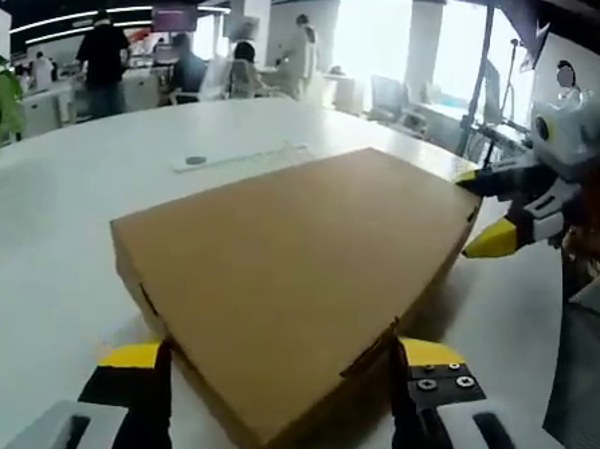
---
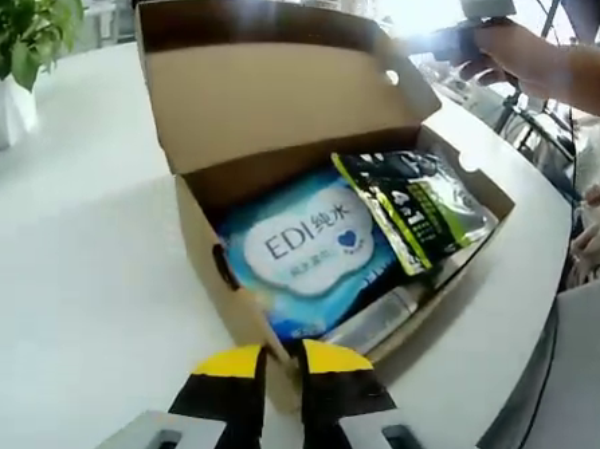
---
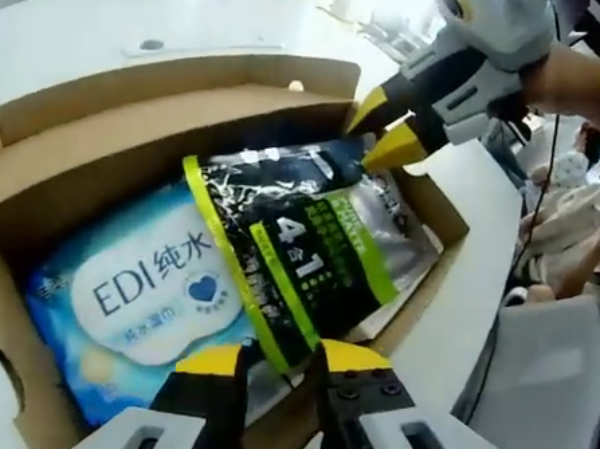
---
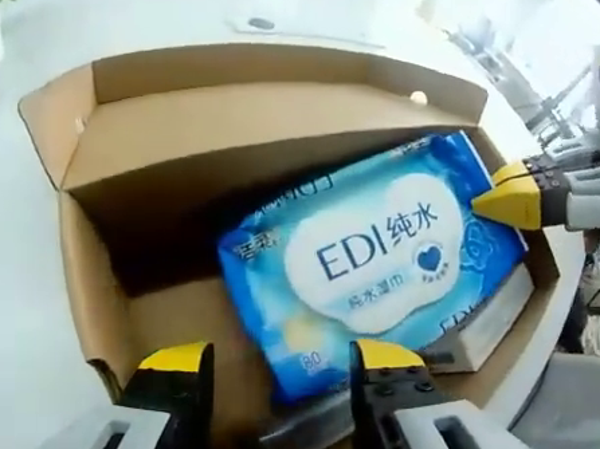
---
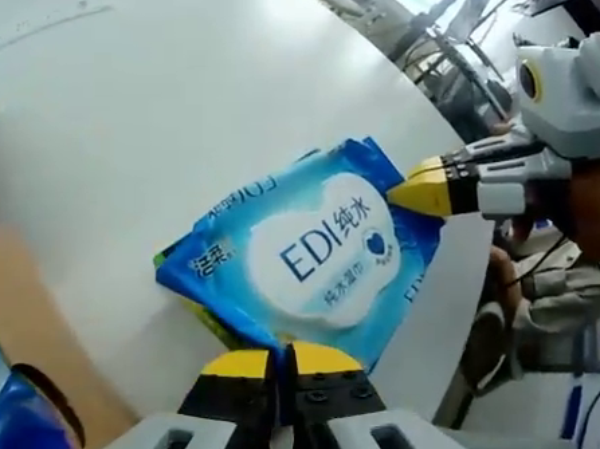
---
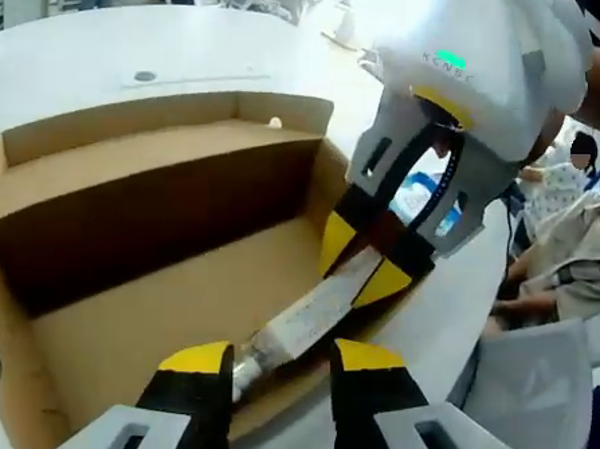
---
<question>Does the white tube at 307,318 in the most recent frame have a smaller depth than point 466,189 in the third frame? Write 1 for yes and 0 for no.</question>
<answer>1</answer>
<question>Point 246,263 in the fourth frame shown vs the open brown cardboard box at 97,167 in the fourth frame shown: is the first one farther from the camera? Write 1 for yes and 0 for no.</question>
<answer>1</answer>
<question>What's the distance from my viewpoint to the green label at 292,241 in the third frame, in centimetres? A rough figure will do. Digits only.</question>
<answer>15</answer>
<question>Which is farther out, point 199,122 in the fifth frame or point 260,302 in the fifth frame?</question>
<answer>point 199,122 in the fifth frame</answer>
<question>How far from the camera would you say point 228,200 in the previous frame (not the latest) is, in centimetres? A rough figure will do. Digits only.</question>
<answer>13</answer>
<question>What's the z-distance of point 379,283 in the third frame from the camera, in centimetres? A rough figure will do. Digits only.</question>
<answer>16</answer>
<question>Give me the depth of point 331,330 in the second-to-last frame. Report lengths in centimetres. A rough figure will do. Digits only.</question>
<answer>13</answer>
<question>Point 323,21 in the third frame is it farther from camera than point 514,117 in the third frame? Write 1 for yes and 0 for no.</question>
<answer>1</answer>
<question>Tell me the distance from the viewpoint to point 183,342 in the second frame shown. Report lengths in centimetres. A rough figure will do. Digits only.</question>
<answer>18</answer>
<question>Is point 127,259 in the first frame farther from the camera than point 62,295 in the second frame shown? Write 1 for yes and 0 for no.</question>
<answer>0</answer>
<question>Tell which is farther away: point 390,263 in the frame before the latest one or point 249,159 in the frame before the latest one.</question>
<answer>point 249,159 in the frame before the latest one</answer>
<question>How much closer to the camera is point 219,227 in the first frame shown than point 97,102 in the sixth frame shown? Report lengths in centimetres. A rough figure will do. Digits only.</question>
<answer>14</answer>
